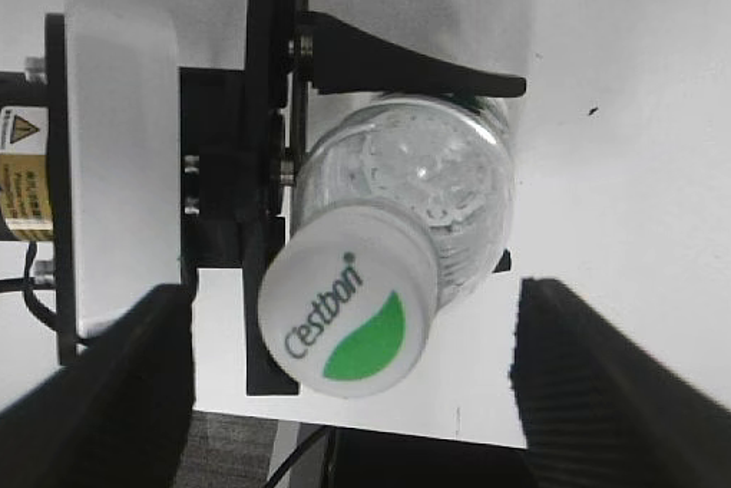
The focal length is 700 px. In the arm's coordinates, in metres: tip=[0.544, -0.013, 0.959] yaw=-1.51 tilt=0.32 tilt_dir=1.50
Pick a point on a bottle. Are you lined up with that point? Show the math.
Bottle: at (435, 191)
Going straight down, the gripper lands at: (356, 333)
Gap right in the image ≈ 0.002 m
Gap up in the image ≈ 0.002 m
Image right, in the arm's axes = (cos(yaw), sin(yaw)) = (cos(-1.51), sin(-1.51)) = (0.061, -0.998)
Image up, in the arm's axes = (-sin(yaw), cos(yaw)) = (0.998, 0.061)
Move = gap right · image right + gap up · image up = 0.002 · (0.061, -0.998) + 0.002 · (0.998, 0.061) = (0.002, -0.002) m
Target = tip + move = (0.544, -0.013) + (0.002, -0.002) = (0.546, -0.015) m
Length of the move = √(0.002² + (-0.002)²) = 0.003 m
Lined up (within 0.02 m)? 0.003 < 0.02, so yes
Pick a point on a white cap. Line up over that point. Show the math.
White cap: at (351, 287)
Going straight down, the gripper lands at: (356, 333)
Gap right in the image ≈ -0.001 m
Gap up in the image ≈ 0.008 m
Image right, in the arm's axes = (cos(yaw), sin(yaw)) = (cos(-1.51), sin(-1.51)) = (0.061, -0.998)
Image up, in the arm's axes = (-sin(yaw), cos(yaw)) = (0.998, 0.061)
Move = gap right · image right + gap up · image up = -0.001 · (0.061, -0.998) + 0.008 · (0.998, 0.061) = (0.008, 0.001) m
Target = tip + move = (0.544, -0.013) + (0.008, 0.001) = (0.552, -0.012) m
Length of the move = √(0.008² + 0.001²) = 0.008 m
Lined up to begin with (within 0.02 m)? 0.008 < 0.02, so yes
